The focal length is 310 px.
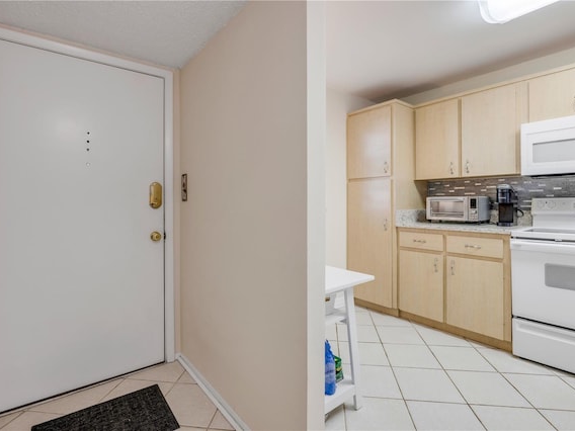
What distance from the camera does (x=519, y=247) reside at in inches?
90.4

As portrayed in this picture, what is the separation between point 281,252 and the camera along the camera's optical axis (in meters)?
1.32

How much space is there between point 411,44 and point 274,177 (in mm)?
1865

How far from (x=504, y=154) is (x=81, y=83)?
324 cm

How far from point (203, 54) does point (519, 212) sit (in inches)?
117

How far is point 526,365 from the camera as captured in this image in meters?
2.20

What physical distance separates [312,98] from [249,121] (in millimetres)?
421

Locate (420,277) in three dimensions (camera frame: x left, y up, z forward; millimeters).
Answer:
(-1270, -594, 2944)

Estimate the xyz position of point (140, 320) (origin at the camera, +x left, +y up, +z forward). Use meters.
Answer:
(1.02, -0.73, 2.13)

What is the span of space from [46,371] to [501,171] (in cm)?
364

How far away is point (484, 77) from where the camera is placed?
301 cm

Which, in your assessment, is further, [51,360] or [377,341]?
[377,341]

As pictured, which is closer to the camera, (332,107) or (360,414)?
(360,414)

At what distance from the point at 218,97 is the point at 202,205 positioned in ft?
2.17

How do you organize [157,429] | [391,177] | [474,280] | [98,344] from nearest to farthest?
[157,429] < [98,344] < [474,280] < [391,177]

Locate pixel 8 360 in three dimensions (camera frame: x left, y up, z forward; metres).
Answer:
(1.56, -0.81, 1.72)

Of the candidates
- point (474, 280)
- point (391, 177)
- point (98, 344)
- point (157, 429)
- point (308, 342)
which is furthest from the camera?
point (391, 177)

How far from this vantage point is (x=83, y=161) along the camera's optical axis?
1899 mm

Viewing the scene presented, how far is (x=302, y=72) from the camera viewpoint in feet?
3.96

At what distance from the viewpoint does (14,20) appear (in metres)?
1.65

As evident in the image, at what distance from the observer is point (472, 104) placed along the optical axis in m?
2.82

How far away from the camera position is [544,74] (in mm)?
2418
